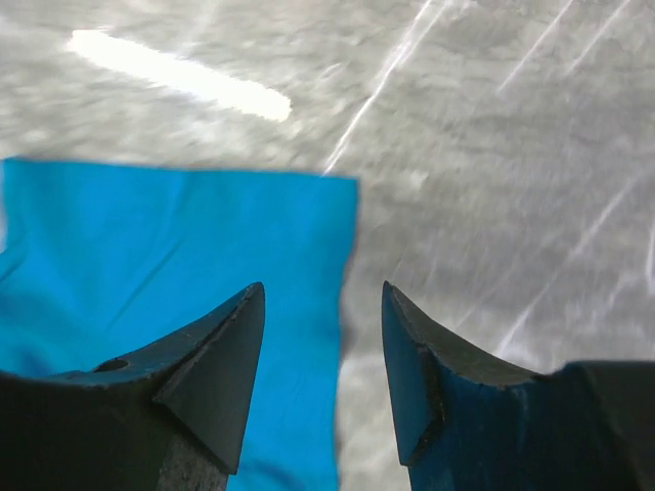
Q1. How far must I push the gripper forward so the fingertips line up with the teal cloth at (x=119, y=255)? Reply in plain English.
A1. 3.9 centimetres in the pointing direction.

Q2. need to line the fingers up with the teal cloth, which way, left or right? Reply in plain English.
A2. Left, as far as I can tell.

